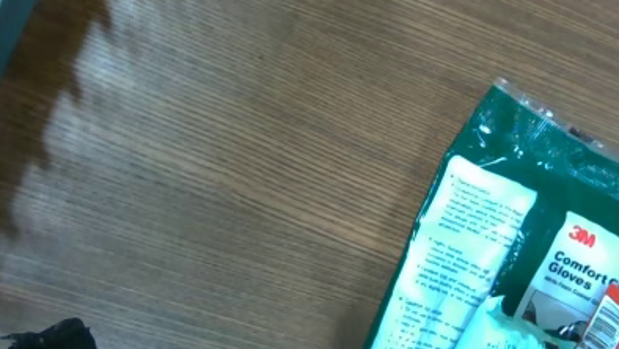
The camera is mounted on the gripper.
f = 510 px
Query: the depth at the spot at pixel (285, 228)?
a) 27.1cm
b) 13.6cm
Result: a
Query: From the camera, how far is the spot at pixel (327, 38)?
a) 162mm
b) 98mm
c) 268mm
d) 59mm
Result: c
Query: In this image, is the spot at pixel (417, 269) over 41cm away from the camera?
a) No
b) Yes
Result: a
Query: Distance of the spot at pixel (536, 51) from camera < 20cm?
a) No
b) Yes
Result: a
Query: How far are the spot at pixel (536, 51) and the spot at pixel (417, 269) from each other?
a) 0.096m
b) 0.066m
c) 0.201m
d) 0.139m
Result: d
